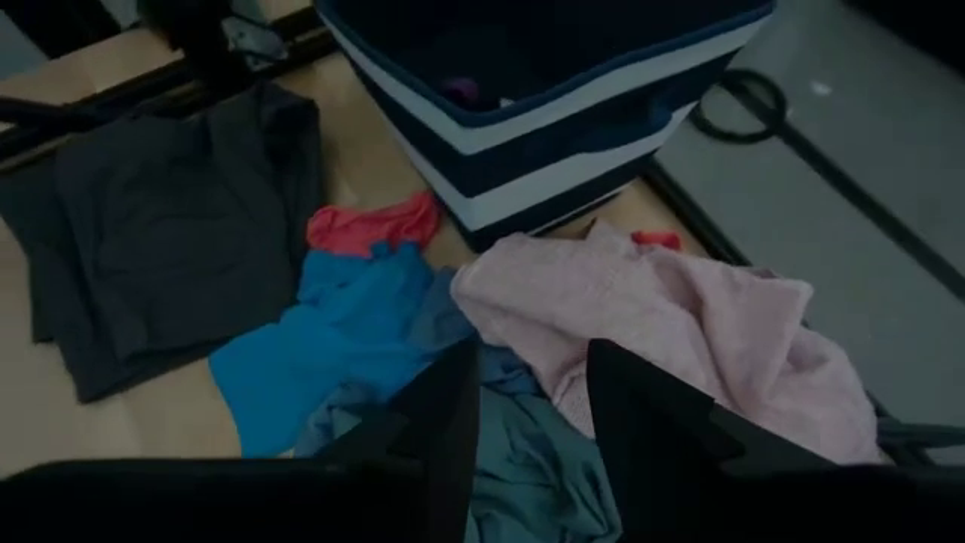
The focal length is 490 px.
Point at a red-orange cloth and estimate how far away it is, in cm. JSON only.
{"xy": [347, 228], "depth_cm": 53.7}
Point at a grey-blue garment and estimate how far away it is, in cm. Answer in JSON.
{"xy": [540, 503], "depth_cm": 39.8}
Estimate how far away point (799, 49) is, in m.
1.653
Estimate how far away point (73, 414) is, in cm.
47.7
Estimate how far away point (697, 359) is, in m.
0.422
